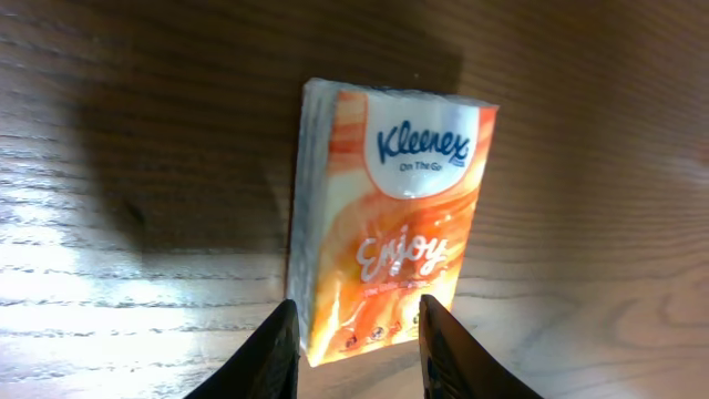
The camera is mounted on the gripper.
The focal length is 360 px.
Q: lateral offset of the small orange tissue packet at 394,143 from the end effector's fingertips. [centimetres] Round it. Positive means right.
1
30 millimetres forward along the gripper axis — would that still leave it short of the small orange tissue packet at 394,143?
No.
